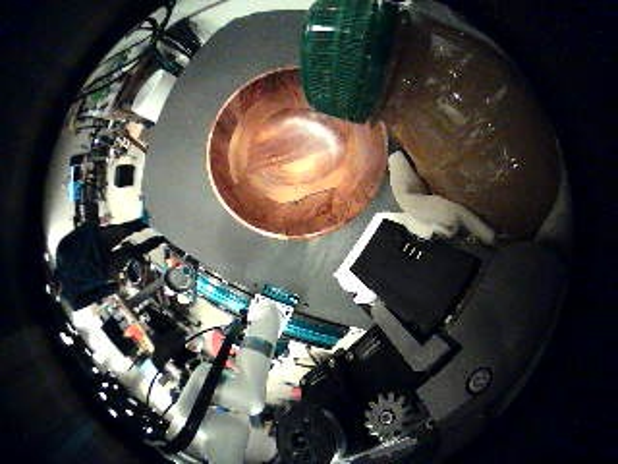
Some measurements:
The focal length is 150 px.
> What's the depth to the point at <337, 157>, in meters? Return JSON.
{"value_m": 0.233}
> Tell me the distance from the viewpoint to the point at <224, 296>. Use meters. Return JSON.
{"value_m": 0.486}
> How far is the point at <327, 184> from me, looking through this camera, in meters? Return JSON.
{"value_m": 0.240}
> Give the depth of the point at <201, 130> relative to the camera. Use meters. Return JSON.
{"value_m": 0.271}
